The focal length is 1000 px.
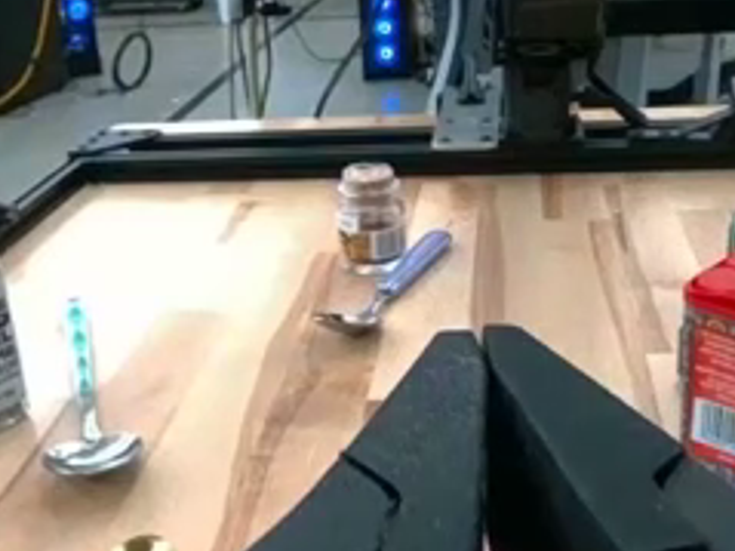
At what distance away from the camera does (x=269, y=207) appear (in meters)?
0.725

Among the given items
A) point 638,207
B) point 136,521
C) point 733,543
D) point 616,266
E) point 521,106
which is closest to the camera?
point 733,543

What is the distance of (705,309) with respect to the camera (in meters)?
0.365

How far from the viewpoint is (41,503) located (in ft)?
1.366

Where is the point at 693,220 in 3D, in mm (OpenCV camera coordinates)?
(212, -37, 643)

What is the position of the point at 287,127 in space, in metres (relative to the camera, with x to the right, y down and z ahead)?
(-0.069, -0.129, 0.860)

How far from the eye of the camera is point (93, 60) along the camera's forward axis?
186.97 inches

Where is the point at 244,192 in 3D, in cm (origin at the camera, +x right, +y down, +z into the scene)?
(-9.3, -6.4, 75.8)

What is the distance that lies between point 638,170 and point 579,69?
8.8 cm

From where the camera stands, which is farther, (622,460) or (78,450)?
(78,450)

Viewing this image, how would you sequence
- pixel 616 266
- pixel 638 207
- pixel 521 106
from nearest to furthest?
pixel 616 266
pixel 638 207
pixel 521 106

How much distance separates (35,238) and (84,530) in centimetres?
34.7

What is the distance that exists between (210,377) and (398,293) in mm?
125

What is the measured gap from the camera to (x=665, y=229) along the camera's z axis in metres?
0.636

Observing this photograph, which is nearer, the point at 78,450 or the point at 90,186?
the point at 78,450

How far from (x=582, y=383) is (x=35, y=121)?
451.9cm

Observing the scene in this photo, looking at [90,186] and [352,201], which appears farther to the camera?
[90,186]

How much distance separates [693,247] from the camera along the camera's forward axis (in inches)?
23.89

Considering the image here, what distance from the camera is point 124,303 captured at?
59.0 centimetres

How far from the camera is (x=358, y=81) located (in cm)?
367.0

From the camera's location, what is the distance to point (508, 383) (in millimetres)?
90

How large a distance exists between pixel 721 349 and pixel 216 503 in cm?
20.4

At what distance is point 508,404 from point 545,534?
0.013 m
